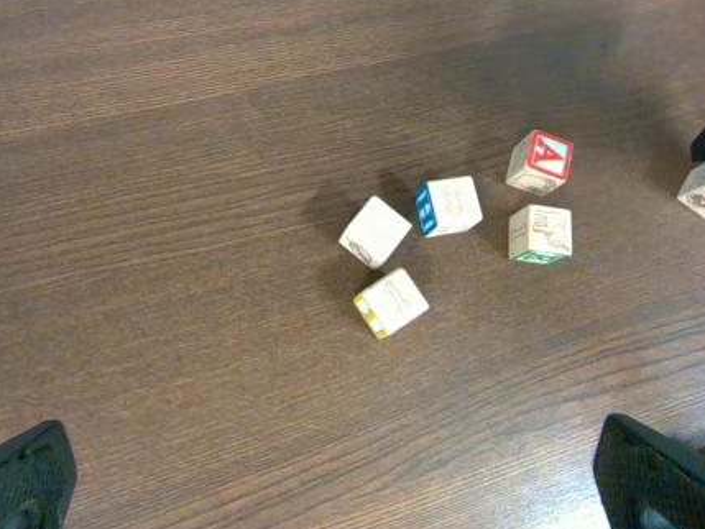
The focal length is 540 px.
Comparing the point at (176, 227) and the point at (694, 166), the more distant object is the point at (694, 166).
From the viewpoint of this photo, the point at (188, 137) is 353 mm away.
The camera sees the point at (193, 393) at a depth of 315 mm.
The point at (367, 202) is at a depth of 329 mm.
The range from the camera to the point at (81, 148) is 338 mm.
